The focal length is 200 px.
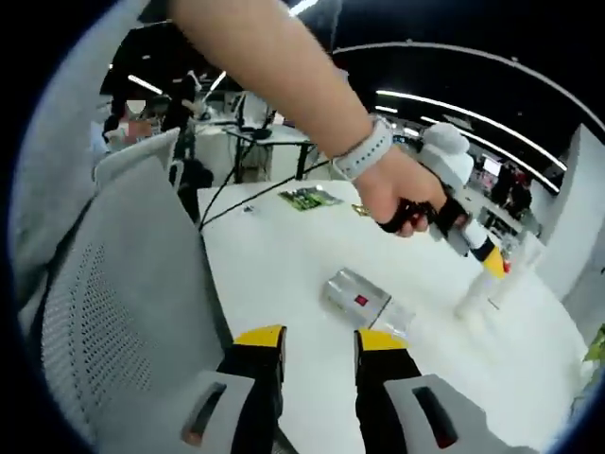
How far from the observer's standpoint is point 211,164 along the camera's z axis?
1.51 m

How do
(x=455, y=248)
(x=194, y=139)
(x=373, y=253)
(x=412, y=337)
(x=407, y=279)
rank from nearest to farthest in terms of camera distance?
(x=455, y=248) < (x=412, y=337) < (x=407, y=279) < (x=373, y=253) < (x=194, y=139)

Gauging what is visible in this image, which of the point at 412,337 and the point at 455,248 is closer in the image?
the point at 455,248

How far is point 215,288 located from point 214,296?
12 mm

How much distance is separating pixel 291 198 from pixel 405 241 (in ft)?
1.01

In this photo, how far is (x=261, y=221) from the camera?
39.6 cm

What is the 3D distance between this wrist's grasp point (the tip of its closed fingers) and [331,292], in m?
0.12

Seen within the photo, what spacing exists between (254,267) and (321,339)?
0.14 metres

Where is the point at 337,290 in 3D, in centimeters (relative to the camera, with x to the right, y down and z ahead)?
(2.9, 6.8, 24.4)

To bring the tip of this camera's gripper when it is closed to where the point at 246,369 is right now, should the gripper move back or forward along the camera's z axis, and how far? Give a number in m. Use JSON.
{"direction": "back", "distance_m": 0.066}

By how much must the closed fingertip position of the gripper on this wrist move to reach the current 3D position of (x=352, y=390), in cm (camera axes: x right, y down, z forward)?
(2.8, 10.5, 3.5)

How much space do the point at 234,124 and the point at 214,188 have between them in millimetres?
1089

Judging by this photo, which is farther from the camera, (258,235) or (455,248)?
(258,235)

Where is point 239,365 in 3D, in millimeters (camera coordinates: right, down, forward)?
(-30, 51, 63)

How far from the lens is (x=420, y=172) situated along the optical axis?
6.65 inches

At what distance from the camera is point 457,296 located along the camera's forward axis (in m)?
0.32

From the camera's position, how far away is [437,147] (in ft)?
0.57

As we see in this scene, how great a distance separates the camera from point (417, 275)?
13.83 inches

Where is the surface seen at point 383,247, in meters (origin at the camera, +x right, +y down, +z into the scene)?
(0.146, 0.022, 0.411)

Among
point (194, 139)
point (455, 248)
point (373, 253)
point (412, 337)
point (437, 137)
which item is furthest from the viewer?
point (194, 139)

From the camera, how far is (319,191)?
1.949 feet

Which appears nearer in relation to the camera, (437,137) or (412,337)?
(437,137)

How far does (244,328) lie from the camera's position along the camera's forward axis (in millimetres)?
201

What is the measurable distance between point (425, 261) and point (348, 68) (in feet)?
17.51

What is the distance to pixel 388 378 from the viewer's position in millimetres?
60

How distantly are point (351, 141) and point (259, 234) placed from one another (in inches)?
10.19

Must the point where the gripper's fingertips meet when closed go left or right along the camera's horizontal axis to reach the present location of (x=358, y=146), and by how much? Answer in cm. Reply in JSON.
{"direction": "right", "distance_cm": 2.5}
